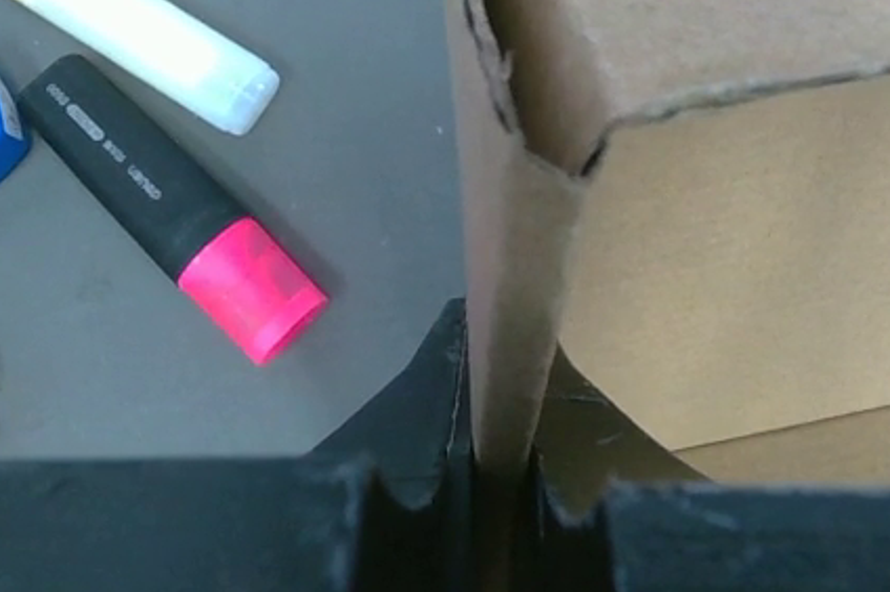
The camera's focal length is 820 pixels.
**Is the pink cap at (250, 286) more than 0.058 metres wide from edge to edge? Answer in JSON.**
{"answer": false}

**left or right: which way must the pink cap at (250, 286) shift to be centred horizontally in the frame? Answer in JSON.**
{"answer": "right"}

